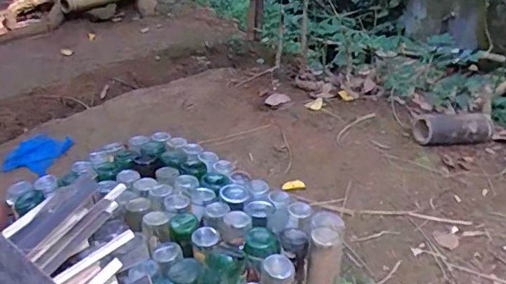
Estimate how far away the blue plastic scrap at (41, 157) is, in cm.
184.6
